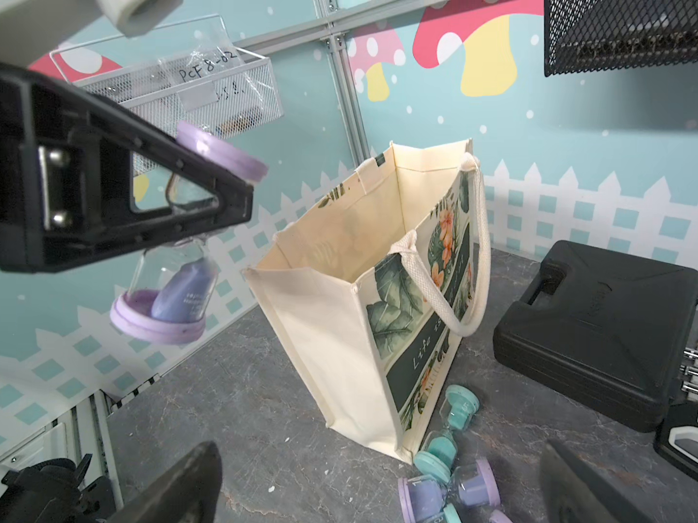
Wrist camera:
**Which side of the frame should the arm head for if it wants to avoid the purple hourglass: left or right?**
right

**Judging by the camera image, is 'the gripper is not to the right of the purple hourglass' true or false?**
false

